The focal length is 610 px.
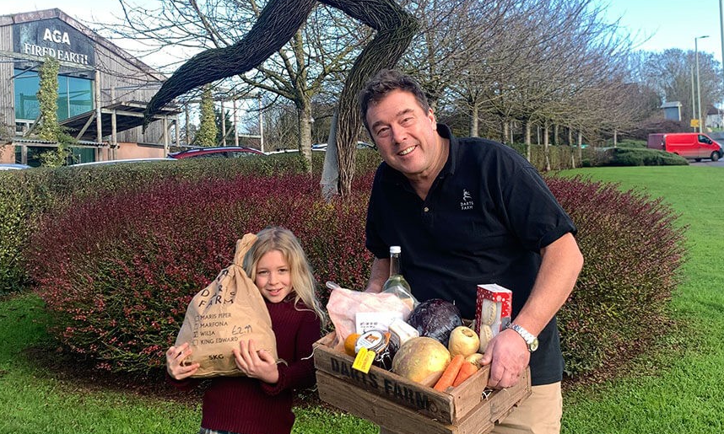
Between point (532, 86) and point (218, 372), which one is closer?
point (218, 372)

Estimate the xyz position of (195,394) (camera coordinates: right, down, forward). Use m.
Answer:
(-1.29, 1.38, 4.69)

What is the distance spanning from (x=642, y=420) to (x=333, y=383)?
3.09 metres

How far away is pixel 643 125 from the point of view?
54.5 metres

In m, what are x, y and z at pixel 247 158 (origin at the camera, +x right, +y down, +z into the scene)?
(-2.73, -1.39, 14.54)

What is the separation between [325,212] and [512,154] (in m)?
3.16

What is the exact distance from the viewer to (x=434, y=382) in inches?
63.4

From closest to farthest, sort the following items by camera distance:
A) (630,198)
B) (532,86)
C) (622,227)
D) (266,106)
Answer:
(622,227)
(630,198)
(266,106)
(532,86)

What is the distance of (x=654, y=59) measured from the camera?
76.0 meters

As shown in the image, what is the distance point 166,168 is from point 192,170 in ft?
2.09

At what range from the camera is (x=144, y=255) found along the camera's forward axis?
456 cm

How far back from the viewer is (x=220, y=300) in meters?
2.21

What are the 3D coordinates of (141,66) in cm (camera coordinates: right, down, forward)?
(-455, -311, 1257)

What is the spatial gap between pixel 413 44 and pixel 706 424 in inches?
341

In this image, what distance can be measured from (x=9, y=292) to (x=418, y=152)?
27.4ft

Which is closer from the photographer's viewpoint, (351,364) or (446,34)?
(351,364)

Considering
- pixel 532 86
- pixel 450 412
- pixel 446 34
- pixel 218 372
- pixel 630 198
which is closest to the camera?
pixel 450 412

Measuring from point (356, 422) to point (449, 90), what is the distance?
11901 mm

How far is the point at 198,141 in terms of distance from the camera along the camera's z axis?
125 feet

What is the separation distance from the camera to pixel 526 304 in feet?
5.91

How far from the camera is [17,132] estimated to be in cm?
2857

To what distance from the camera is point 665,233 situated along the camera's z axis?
6.32m

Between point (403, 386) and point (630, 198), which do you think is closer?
point (403, 386)
